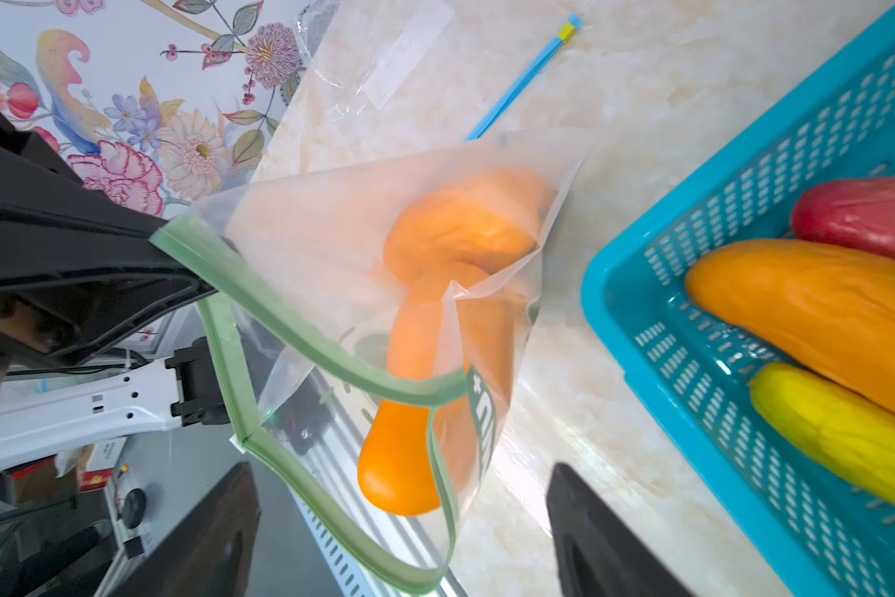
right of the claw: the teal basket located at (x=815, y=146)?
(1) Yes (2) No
(1) Yes
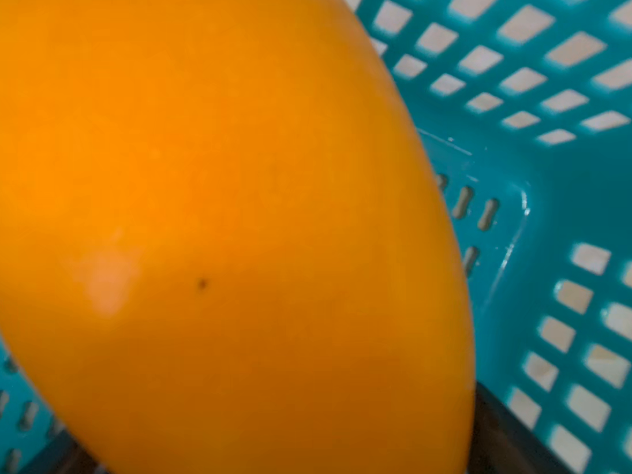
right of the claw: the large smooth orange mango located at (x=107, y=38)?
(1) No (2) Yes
(1) No
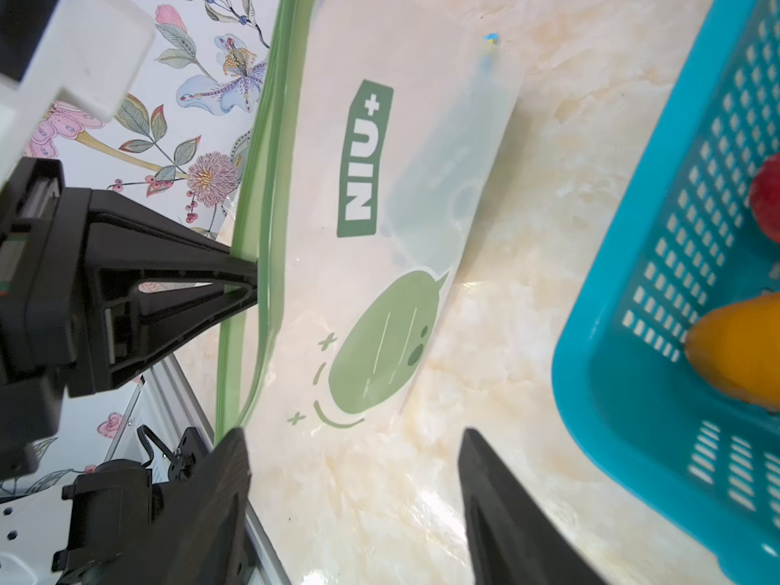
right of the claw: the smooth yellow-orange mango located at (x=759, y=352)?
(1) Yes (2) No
(1) Yes
